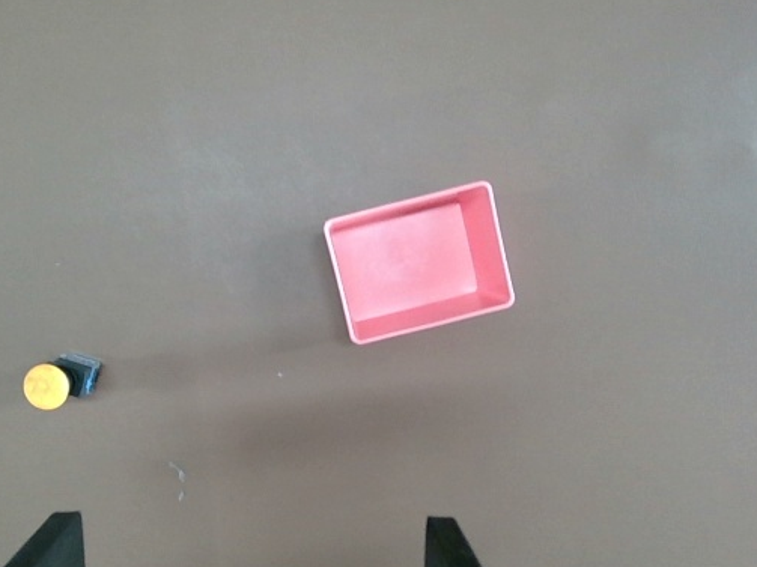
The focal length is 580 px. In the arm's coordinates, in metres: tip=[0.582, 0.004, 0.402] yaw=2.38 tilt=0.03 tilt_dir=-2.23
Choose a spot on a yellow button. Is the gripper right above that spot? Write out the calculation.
Yellow button: pixel (45, 381)
Spot straight below the gripper: (285, 345)
Error right in the image ≈ -0.199 m
Error up in the image ≈ -0.017 m
Image right, in the arm's axes = (cos(yaw), sin(yaw)) = (cos(2.38), sin(2.38)) = (-0.724, 0.690)
Image up, in the arm's axes = (-sin(yaw), cos(yaw)) = (-0.690, -0.724)
Move = error right × image right + error up × image up = -0.199 × (-0.724, 0.690) + (-0.017) × (-0.690, -0.724) = (0.156, -0.125) m
New position = tip + move = (0.582, 0.004) + (0.156, -0.125) = (0.738, -0.121) m
Length of the move = √(0.156² + (-0.125)²) = 0.200 m
Lined up (within 0.02 m)? 0.200 ≥ 0.02, so no
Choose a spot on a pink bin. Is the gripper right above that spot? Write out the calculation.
Pink bin: pixel (420, 260)
Spot straight below the gripper: (285, 345)
Error right in the image ≈ 0.131 m
Error up in the image ≈ 0.080 m
Image right, in the arm's axes = (cos(yaw), sin(yaw)) = (cos(2.38), sin(2.38)) = (-0.724, 0.690)
Image up, in the arm's axes = (-sin(yaw), cos(yaw)) = (-0.690, -0.724)
Move = error right × image right + error up × image up = 0.131 × (-0.724, 0.690) + 0.080 × (-0.690, -0.724) = (-0.150, 0.032) m
New position = tip + move = (0.582, 0.004) + (-0.150, 0.032) = (0.432, 0.036) m
Length of the move = √((-0.150)² + 0.032²) = 0.153 m
Lined up (within 0.02 m)? 0.153 ≥ 0.02, so no
